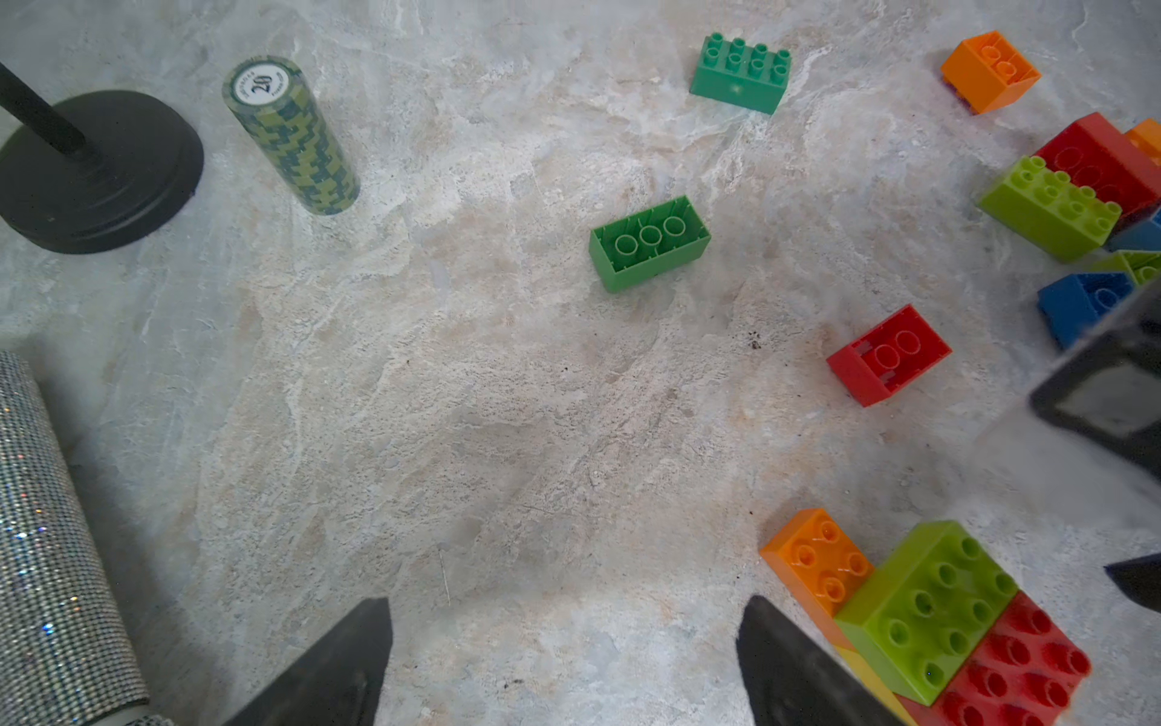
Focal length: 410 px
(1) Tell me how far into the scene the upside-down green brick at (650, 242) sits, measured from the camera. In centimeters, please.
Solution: 24.2 centimeters
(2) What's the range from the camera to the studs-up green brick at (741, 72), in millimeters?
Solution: 281 millimeters
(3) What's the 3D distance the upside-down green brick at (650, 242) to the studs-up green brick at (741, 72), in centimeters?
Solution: 14.7 centimeters
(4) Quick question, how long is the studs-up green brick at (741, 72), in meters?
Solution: 0.062 meters
